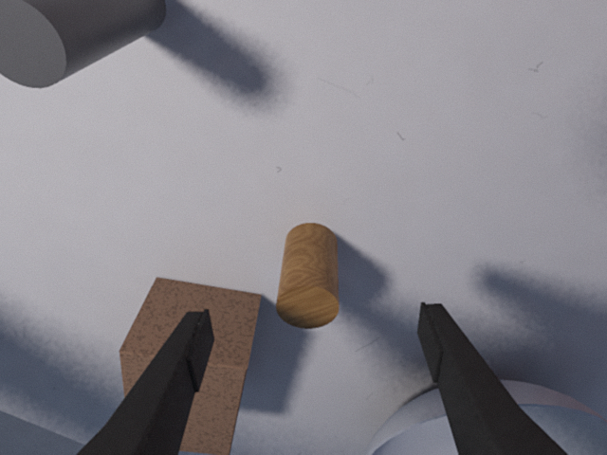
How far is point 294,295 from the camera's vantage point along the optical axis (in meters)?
0.18

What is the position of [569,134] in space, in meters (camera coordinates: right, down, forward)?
(0.126, -0.044, 0.178)

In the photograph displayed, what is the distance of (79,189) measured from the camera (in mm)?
212

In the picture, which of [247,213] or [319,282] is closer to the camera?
[319,282]

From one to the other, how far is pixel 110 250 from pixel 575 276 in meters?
0.28

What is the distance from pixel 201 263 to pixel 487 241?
16.7 centimetres

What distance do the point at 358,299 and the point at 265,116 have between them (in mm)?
129

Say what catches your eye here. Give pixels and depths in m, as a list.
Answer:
- box [224, 359]: 0.210 m
- cylinder [309, 277]: 0.182 m
- bowl [554, 421]: 0.307 m

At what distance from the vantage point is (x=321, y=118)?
18.1cm

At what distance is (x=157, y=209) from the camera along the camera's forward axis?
217 millimetres

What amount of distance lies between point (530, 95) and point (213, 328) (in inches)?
7.78

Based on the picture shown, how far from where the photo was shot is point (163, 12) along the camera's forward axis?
0.16 meters

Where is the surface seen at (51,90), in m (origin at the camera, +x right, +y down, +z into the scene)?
(-0.110, -0.060, 0.182)

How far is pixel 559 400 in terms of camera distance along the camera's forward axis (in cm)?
23.9

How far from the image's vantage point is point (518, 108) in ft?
0.57

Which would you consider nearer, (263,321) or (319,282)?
(319,282)

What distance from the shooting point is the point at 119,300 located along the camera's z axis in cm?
26.1
